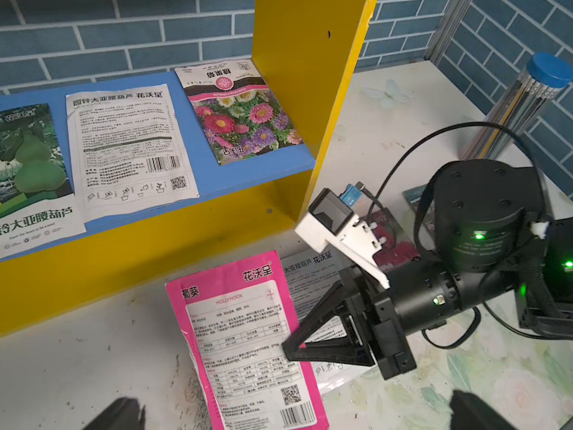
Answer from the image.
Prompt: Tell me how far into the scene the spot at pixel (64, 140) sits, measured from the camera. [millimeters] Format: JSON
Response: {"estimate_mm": 350}

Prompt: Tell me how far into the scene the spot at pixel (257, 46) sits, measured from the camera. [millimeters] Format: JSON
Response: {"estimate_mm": 458}

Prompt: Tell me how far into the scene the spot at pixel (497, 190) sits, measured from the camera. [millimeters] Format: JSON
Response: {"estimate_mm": 216}

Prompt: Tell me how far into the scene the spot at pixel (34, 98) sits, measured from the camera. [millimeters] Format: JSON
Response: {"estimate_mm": 380}

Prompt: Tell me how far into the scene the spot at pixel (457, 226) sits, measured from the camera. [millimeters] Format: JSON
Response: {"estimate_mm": 218}

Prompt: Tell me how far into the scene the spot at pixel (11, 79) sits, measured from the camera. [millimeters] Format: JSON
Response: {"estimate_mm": 512}

